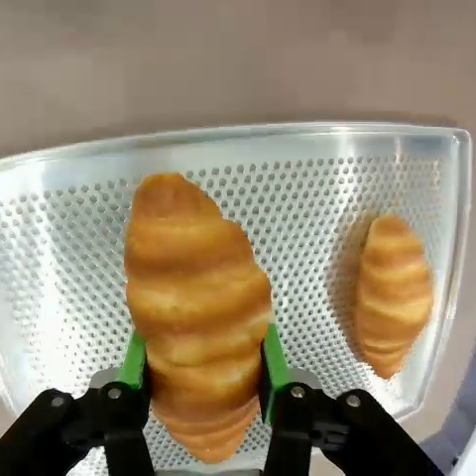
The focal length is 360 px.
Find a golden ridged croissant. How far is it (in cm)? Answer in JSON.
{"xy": [197, 290], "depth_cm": 11.2}
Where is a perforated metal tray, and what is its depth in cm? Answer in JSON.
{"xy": [35, 220], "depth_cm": 20.7}
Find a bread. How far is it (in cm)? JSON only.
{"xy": [394, 295], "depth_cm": 22.8}
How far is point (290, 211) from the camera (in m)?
0.236
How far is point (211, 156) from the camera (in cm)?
21.4
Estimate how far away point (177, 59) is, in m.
0.194
